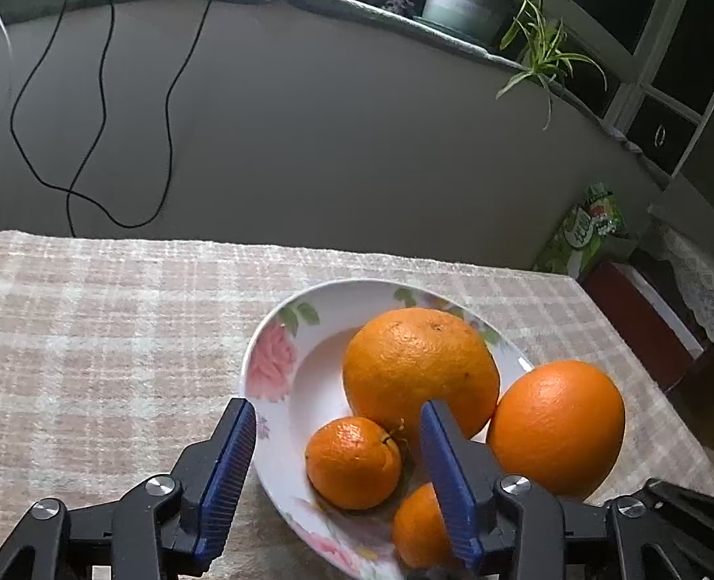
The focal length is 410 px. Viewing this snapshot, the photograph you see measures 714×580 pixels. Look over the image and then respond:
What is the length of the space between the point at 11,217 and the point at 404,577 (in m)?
0.611

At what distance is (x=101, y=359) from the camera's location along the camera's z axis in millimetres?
174

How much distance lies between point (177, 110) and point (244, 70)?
96mm

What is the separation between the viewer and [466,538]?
0.230 ft

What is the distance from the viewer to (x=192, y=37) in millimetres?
374

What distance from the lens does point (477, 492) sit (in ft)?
0.251

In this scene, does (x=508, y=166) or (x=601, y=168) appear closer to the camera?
(x=508, y=166)

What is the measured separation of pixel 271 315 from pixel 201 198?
416 millimetres

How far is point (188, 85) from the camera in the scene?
41.6cm

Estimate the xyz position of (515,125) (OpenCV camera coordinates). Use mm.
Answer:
(276, -286, 625)

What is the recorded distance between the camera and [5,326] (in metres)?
0.158

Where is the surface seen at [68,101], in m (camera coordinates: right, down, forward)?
(-0.336, -0.228, 0.350)

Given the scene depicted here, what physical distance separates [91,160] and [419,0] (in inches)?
42.80

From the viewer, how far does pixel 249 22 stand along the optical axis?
39.3 centimetres

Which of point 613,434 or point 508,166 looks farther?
point 508,166

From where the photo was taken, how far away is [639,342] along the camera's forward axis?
728 millimetres

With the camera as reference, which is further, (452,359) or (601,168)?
(601,168)
